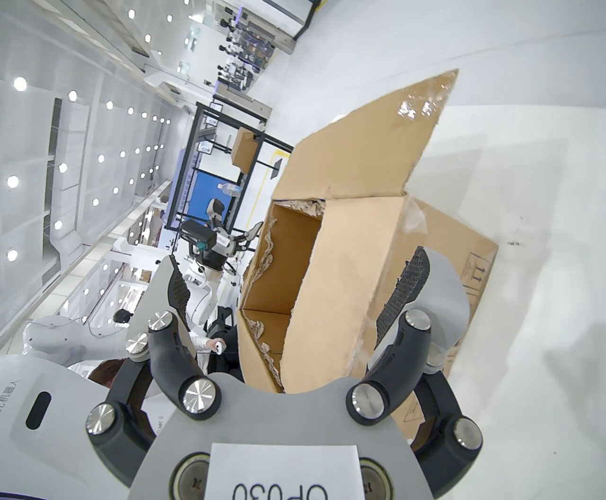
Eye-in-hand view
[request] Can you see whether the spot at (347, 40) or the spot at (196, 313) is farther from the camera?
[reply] the spot at (347, 40)
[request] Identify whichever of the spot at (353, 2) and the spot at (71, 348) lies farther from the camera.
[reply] the spot at (353, 2)
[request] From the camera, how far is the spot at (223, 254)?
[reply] 1.8 feet
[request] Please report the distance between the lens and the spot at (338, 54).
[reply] 7.3 feet
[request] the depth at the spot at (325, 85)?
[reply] 7.8 feet
